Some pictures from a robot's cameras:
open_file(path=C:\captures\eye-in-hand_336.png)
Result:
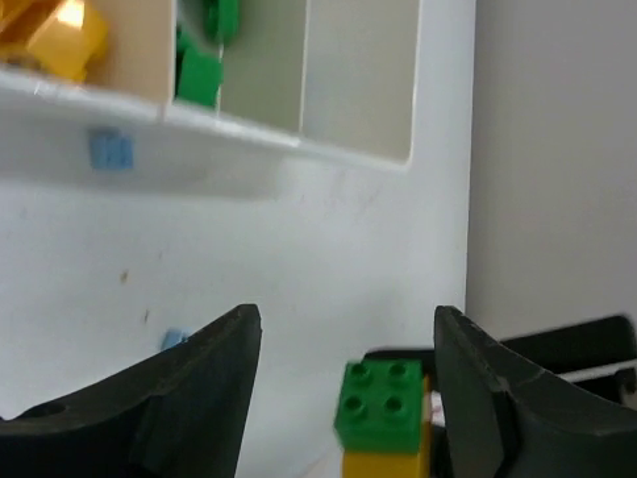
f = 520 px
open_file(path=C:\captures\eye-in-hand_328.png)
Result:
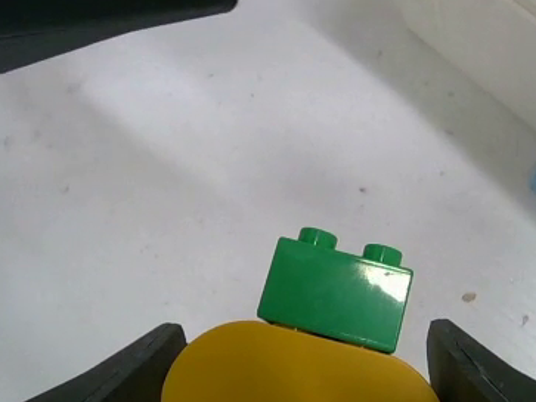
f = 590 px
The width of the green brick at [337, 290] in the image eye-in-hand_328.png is 2 cm.
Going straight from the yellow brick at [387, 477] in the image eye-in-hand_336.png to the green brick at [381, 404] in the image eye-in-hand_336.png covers 3 cm.
